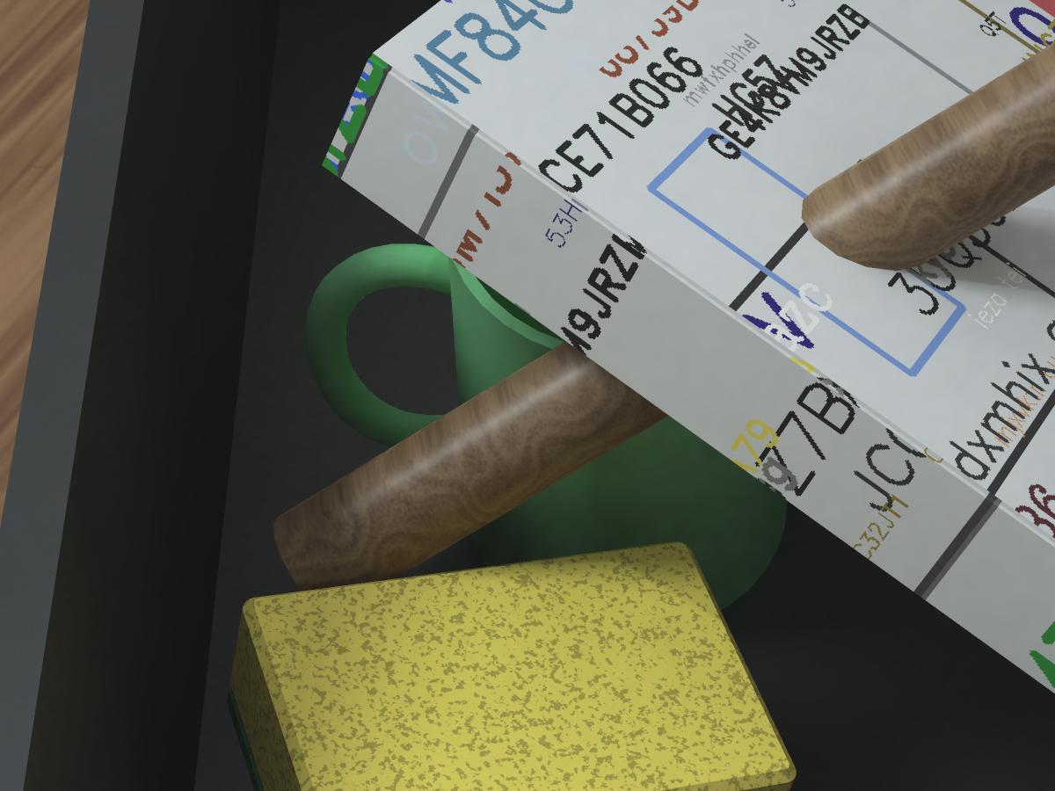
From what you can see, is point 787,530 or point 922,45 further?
point 787,530

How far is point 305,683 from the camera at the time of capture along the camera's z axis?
543 millimetres

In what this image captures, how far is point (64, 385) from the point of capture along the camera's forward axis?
1.653ft

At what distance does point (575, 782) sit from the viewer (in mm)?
538

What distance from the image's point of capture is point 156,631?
1.917ft

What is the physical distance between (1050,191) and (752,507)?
0.364 feet

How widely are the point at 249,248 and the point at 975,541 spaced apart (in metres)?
0.283

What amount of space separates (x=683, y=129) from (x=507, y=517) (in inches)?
5.28

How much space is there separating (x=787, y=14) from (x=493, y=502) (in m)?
0.129

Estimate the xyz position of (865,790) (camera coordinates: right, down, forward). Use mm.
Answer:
(81, 95, 635)

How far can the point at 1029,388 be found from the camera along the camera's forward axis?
0.531m

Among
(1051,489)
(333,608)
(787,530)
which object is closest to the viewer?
(1051,489)

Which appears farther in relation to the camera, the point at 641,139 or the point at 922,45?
the point at 922,45

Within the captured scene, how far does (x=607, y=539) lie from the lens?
629 millimetres

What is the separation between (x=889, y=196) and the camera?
1.753 feet

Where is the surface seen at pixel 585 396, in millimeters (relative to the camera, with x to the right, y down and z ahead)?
(12, 0, 551)

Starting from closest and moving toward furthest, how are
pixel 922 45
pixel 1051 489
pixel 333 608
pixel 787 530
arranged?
pixel 1051 489
pixel 333 608
pixel 922 45
pixel 787 530

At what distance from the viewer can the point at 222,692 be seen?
656mm

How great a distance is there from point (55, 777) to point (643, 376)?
0.141 m

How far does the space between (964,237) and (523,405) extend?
0.098 metres

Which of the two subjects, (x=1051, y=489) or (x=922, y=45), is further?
(x=922, y=45)

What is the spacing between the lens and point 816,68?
579 millimetres

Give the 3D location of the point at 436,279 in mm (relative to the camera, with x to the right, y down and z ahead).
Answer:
(-21, -27, 613)
